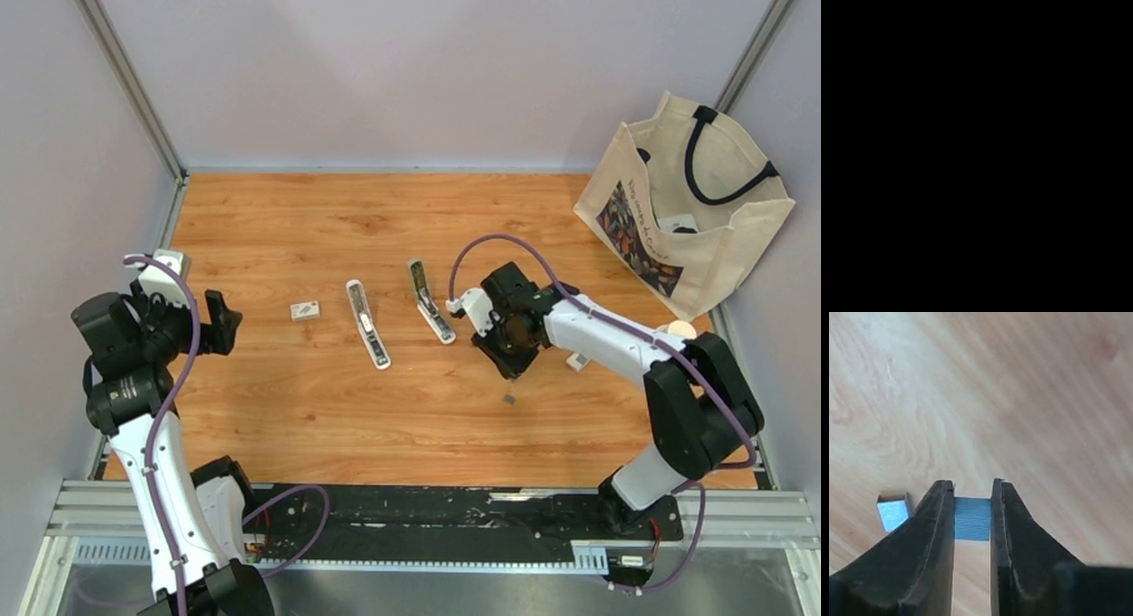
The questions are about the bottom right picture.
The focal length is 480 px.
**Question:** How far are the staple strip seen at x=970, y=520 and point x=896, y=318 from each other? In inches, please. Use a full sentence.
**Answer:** The actual distance between the staple strip seen at x=970, y=520 and point x=896, y=318 is close to 2.9 in.

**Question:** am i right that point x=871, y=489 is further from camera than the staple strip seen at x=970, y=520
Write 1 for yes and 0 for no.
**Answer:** 1

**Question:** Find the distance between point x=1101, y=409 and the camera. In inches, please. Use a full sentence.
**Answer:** Point x=1101, y=409 is at a depth of 7.2 in.

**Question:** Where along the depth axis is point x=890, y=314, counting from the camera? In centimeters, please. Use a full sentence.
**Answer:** Measured from the camera, point x=890, y=314 is 16.1 cm away.

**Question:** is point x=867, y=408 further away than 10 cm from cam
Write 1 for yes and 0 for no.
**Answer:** 1

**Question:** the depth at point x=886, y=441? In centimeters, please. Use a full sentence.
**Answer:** Looking through the camera, point x=886, y=441 is about 19.0 cm away.

